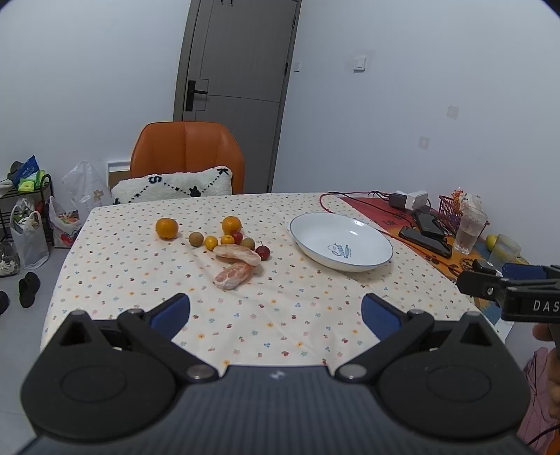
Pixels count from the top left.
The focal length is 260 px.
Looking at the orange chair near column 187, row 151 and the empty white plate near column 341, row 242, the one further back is the orange chair.
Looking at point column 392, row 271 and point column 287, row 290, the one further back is point column 392, row 271.
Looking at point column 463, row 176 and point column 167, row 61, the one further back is point column 167, row 61.
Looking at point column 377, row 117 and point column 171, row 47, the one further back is point column 171, row 47.
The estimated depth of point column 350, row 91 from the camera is 133.0cm.
